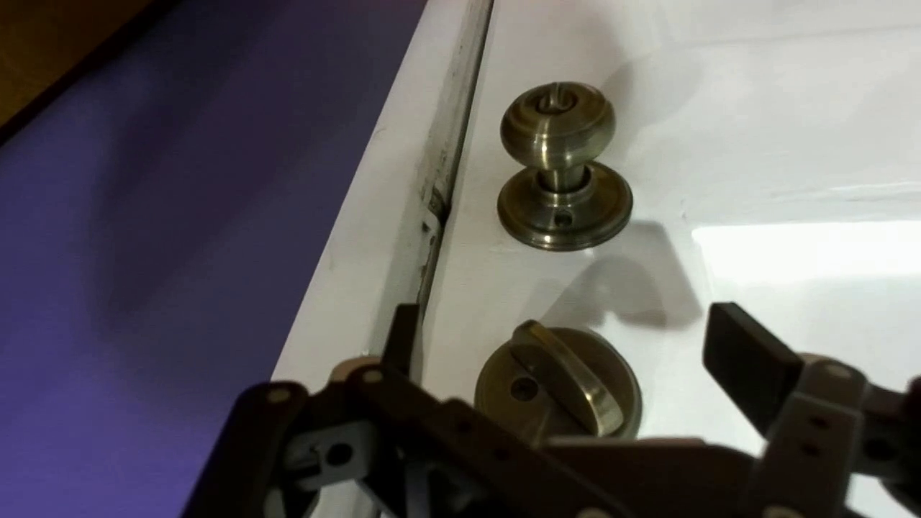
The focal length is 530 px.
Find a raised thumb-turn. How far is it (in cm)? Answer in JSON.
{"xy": [568, 378], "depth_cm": 18.1}
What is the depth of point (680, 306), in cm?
22.5
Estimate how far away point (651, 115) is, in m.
0.32
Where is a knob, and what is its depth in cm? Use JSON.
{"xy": [559, 137], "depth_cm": 22.8}
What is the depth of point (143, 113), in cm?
42.5
